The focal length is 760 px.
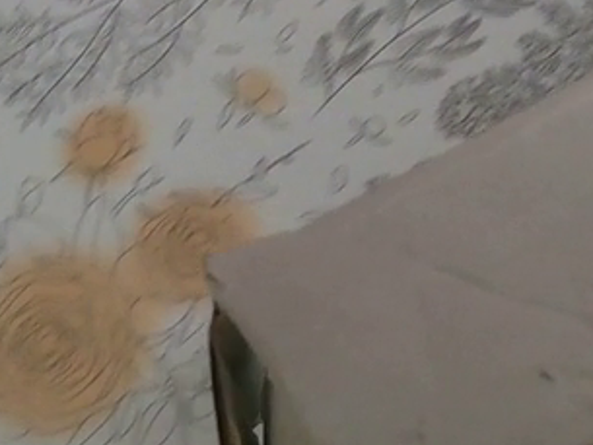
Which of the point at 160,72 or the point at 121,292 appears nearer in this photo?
the point at 121,292

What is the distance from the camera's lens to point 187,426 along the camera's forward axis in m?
0.178

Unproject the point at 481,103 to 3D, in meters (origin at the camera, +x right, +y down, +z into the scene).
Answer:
(0.054, -0.035, 0.226)

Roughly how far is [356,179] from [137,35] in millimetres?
78

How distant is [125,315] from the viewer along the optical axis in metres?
0.187

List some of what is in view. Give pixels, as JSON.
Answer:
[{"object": "paper box", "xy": [570, 296]}]

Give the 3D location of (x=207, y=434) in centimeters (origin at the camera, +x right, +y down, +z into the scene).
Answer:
(-2.1, 5.0, 17.7)

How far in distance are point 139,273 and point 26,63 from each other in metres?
0.073

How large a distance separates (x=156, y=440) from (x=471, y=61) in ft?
0.469

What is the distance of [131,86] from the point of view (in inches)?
8.44

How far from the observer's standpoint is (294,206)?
0.671 ft

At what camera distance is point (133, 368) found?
0.596ft

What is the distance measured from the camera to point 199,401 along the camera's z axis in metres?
0.180

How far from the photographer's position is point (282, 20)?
0.230 metres

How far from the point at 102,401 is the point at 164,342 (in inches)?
0.80

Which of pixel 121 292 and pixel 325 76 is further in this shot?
pixel 325 76

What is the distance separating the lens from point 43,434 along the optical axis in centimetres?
17.3
